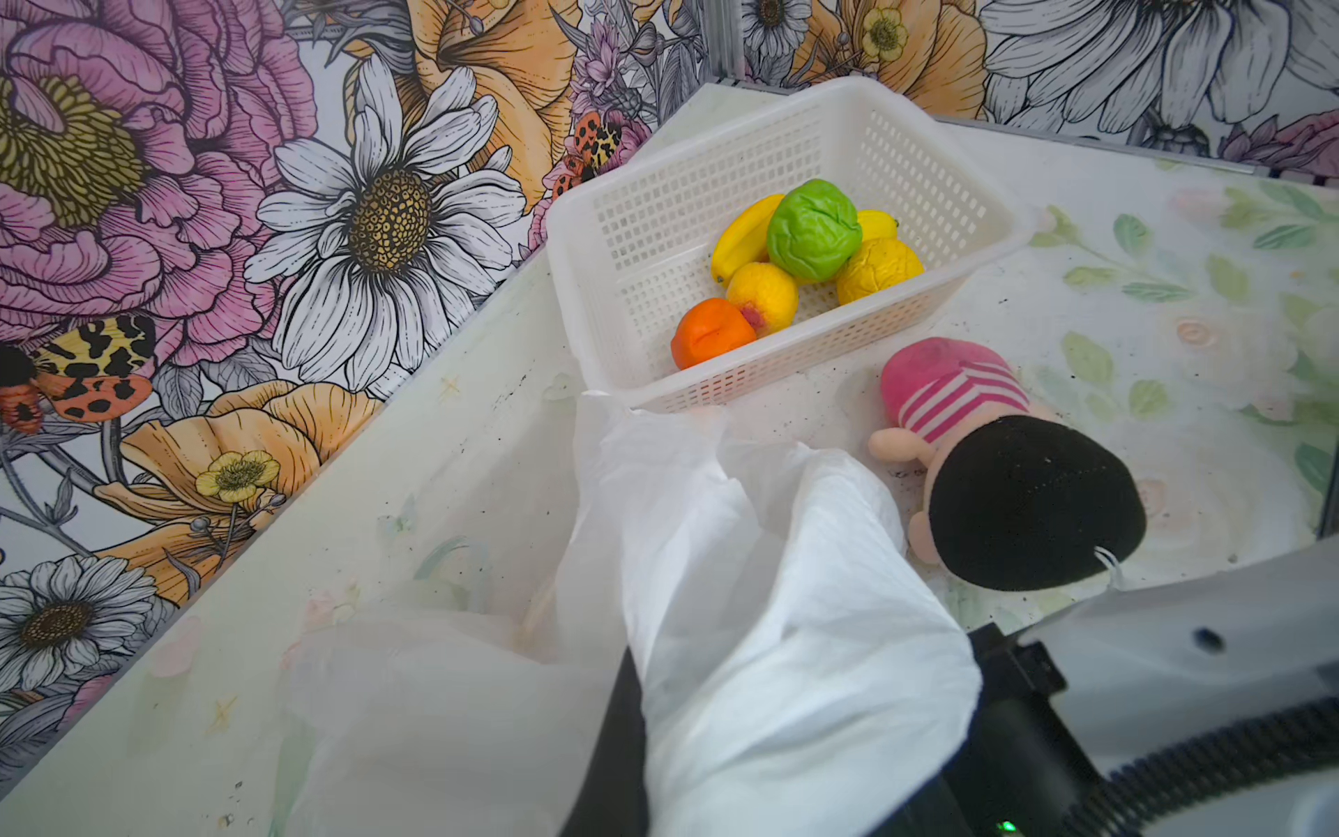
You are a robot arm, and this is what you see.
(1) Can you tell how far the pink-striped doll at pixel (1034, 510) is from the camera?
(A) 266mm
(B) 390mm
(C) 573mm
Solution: (A)
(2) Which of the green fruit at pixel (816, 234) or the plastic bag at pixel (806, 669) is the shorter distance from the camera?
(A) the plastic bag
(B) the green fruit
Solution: (A)
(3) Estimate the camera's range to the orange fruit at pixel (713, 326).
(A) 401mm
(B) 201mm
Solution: (A)
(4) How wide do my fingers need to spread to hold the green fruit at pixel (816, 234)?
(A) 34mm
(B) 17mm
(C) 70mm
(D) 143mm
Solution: (C)
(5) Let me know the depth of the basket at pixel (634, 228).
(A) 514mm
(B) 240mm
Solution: (A)
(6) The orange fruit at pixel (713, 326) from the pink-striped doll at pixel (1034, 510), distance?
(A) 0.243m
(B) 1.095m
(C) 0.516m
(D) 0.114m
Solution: (A)
